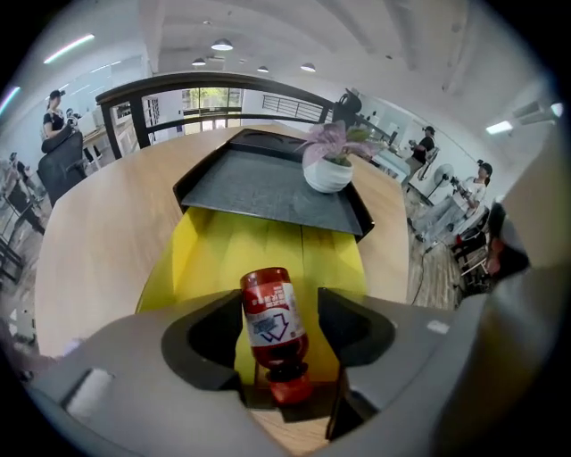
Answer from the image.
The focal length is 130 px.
is the black shallow tray at pixel 240,183 closer than 13 centimetres to the camera
If something is missing from the image, reply "can't see it".
no
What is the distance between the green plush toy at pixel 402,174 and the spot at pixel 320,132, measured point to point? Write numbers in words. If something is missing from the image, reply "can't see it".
can't see it
nearer the camera? the spot at pixel 227,186 or the spot at pixel 368,245
the spot at pixel 227,186
Give the pixel coordinates of a white round pot. If something is missing from the image, reply "can't see it".
327,174
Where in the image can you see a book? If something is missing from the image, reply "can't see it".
can't see it
